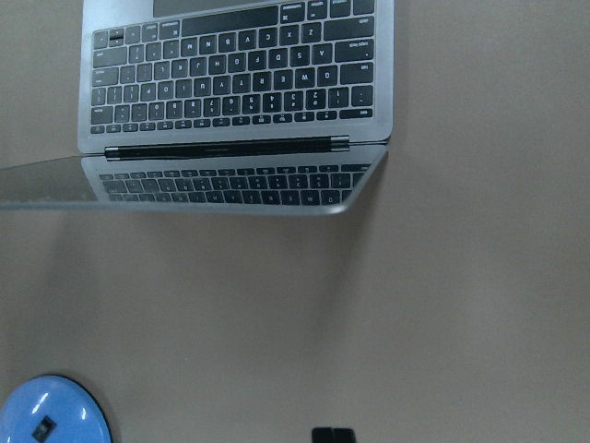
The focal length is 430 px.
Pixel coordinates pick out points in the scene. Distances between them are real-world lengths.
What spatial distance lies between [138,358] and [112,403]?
0.055 m

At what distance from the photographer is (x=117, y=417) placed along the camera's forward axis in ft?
1.348

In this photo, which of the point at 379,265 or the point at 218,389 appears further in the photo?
the point at 218,389

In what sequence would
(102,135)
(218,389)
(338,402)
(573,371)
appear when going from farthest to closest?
(102,135) → (218,389) → (338,402) → (573,371)

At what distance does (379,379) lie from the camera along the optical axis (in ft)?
1.115

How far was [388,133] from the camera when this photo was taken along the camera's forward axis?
33.5cm

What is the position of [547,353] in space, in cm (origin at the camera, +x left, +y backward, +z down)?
(-18.1, -30.6, 9.6)

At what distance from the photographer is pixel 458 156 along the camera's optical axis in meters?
0.326

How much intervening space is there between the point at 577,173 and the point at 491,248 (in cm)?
7.8

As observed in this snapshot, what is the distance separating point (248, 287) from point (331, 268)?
3.03 inches

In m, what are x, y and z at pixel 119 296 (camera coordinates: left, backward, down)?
(0.171, -0.414, 0.074)

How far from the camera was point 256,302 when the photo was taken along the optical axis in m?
0.372

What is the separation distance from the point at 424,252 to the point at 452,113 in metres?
0.110

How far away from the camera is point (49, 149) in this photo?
444 mm

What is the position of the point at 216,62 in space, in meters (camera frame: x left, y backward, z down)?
(0.071, -0.380, -0.140)

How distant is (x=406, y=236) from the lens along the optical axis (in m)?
0.337

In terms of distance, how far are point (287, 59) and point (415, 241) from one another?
18.5cm

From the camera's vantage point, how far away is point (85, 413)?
1.339 ft

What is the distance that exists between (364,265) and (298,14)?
0.217m

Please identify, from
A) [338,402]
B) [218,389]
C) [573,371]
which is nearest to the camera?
[573,371]

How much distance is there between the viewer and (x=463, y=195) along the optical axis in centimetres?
32.5

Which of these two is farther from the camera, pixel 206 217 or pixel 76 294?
pixel 76 294

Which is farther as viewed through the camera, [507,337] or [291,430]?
[291,430]
